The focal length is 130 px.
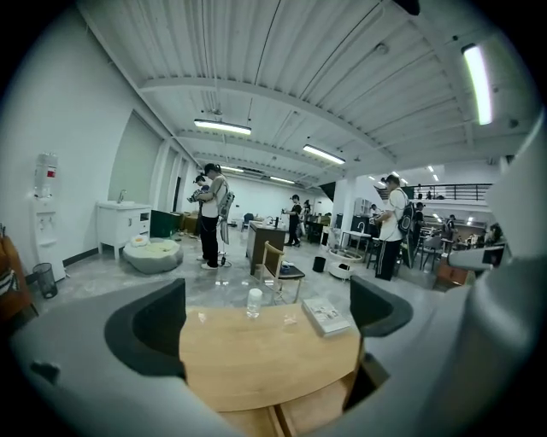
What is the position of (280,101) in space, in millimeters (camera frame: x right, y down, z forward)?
(118, -1718, 1532)

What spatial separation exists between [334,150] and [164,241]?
427.0 centimetres

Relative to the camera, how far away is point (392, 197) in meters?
1.330

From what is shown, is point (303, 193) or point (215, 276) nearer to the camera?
point (215, 276)

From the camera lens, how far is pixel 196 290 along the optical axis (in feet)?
4.033

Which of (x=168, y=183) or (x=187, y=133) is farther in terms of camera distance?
(x=168, y=183)

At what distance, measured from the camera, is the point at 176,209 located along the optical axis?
164.77 inches

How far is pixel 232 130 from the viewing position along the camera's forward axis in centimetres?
225.3

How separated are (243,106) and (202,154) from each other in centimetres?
308.3

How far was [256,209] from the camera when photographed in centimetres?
457.9

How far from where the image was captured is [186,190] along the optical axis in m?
4.351

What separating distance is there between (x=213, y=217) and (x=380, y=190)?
7.178 m

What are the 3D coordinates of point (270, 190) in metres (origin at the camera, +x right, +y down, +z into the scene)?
(-0.085, -0.982, 4.642)

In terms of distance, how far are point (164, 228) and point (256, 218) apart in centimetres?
281.1

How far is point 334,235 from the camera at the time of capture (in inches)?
156.20

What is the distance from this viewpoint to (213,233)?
178.9cm

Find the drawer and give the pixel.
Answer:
[311, 415]
